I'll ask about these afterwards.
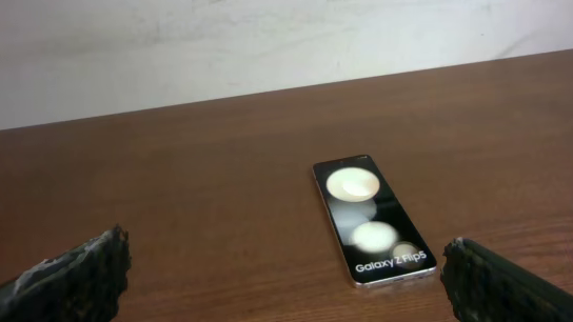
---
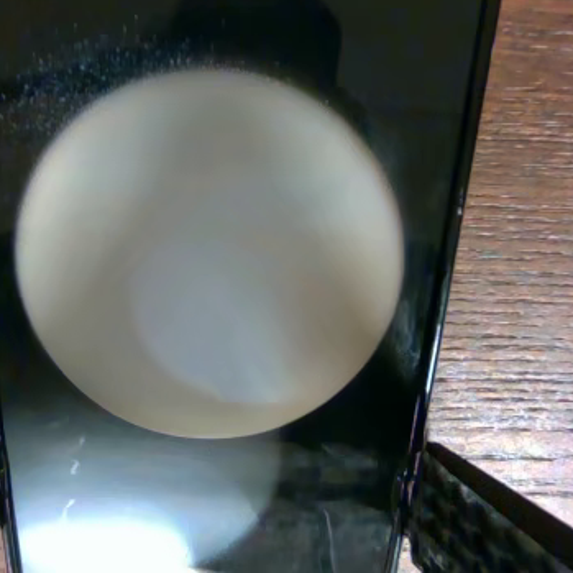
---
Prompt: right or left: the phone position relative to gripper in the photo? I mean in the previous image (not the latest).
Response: Right.

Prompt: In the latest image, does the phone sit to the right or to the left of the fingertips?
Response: Left.

